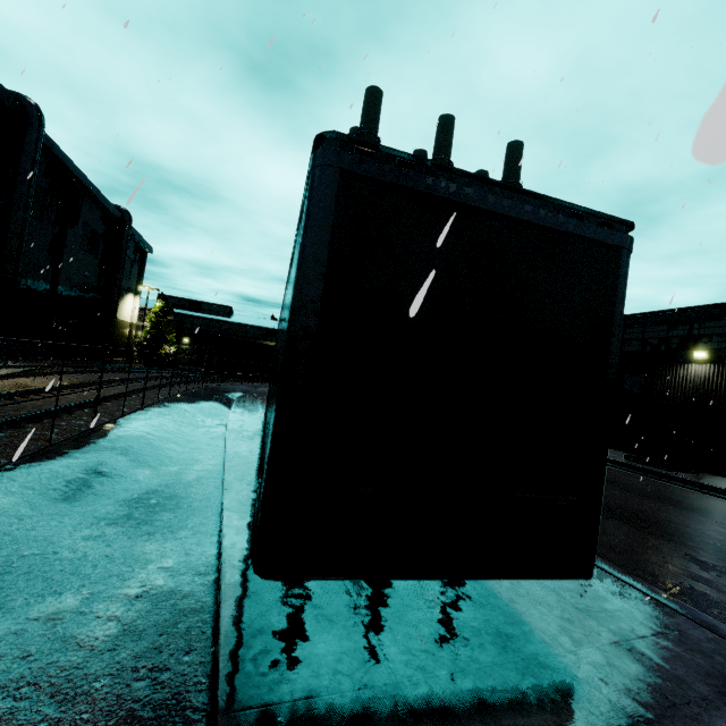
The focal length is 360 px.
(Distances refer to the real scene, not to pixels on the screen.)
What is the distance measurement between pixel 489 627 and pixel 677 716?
4.54 ft

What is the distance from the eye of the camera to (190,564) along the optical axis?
4.62 metres

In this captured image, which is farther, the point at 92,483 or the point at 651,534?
the point at 651,534

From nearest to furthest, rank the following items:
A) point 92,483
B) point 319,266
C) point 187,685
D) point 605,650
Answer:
point 319,266 < point 187,685 < point 605,650 < point 92,483

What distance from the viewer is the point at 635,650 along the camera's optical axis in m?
3.44

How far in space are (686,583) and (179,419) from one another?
13.8 meters

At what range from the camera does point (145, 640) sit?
334 cm

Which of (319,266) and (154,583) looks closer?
(319,266)

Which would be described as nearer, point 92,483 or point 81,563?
point 81,563

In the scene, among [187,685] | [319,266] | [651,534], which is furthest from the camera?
[651,534]

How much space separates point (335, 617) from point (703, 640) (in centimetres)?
385

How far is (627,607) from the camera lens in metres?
4.18

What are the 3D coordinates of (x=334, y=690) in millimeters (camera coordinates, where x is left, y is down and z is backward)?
(203, 2301, -2553)

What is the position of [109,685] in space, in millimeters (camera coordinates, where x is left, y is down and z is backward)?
(1992, 2535, -2852)

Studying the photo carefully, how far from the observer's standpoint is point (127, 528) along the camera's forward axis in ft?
17.4

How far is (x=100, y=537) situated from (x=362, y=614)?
12.8ft

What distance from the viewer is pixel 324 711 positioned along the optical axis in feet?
7.82

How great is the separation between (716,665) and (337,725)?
367cm

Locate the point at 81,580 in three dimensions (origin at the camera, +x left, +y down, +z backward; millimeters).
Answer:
(3131, 2412, -4031)

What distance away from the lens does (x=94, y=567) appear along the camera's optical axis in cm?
429

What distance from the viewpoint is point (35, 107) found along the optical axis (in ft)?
74.3

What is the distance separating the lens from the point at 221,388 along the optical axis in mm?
26234

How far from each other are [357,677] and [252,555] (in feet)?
4.26
